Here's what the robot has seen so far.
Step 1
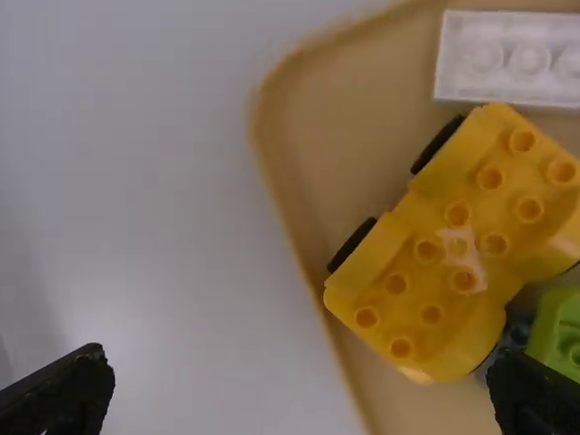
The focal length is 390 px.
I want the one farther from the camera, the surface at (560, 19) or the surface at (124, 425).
surface at (124, 425)
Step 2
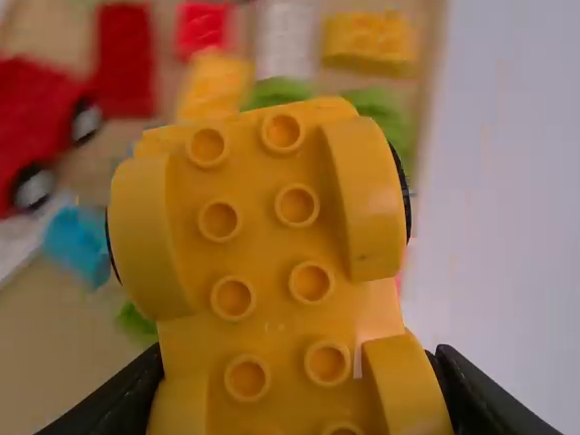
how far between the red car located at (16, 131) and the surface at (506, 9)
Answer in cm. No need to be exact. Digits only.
32
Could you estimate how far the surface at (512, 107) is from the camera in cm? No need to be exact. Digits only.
26
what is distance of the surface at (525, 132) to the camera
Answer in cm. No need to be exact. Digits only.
26
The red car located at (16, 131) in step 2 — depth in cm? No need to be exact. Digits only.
20
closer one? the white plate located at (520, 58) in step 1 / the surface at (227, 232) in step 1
white plate located at (520, 58) in step 1
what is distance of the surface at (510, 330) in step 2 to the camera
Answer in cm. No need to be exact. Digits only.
23
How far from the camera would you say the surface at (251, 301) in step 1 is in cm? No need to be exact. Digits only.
18
